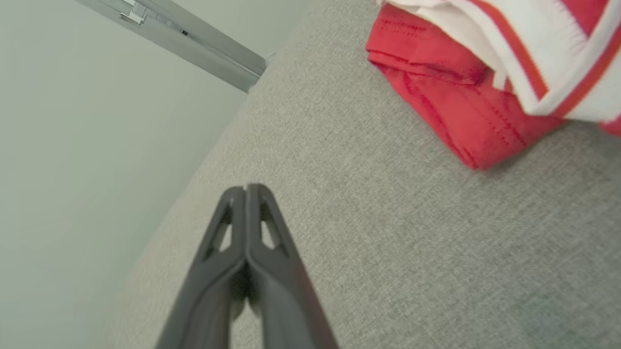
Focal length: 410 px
Given 120 cm, is point (135, 100) nearer the camera than that? Write 1 for yes and 0 for no. Answer: 1
Given 9 cm, is point (457, 172) nearer the camera than that? Write 1 for yes and 0 for no. Answer: 0
Given 43 cm, is point (457, 168) nearer the camera than that? Write 1 for yes and 0 for no. Answer: 1
Given 80 cm, is point (298, 56) nearer the camera than that? Write 1 for yes and 0 for no. Answer: 1
Given 100 cm, is point (26, 80) nearer the camera than that? Write 1 for yes and 0 for no. Answer: 1
Given 36 cm, is point (465, 213) nearer the camera than that? Write 1 for yes and 0 for no. Answer: 1
How far is point (551, 344) from me, looking through this camera? Answer: 14.1 cm
